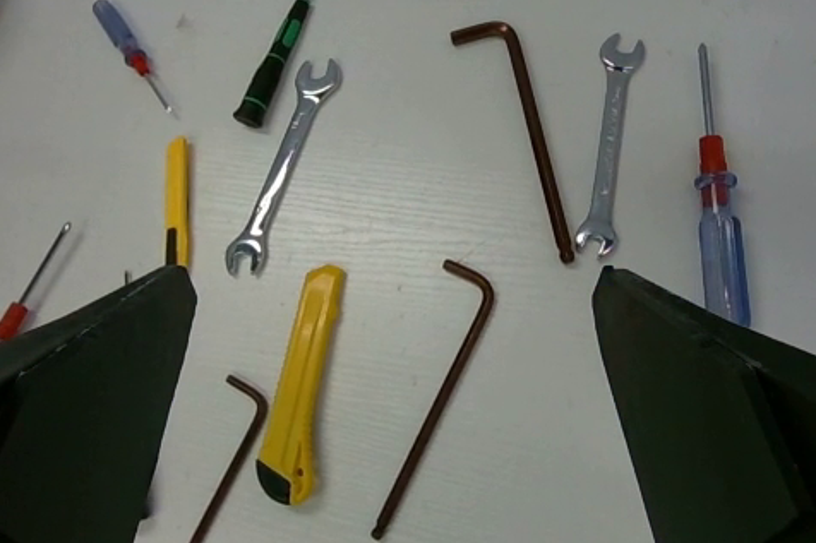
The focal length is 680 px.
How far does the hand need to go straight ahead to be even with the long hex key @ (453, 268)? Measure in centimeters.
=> approximately 13 cm
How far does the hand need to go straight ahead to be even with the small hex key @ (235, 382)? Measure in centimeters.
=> approximately 8 cm
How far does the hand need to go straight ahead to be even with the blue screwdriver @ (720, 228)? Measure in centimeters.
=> approximately 12 cm
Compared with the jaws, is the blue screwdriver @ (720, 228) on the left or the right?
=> right
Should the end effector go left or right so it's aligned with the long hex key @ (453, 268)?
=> right
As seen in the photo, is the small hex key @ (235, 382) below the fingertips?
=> yes
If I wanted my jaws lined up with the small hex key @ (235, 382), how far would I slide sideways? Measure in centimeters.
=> left by 9 cm
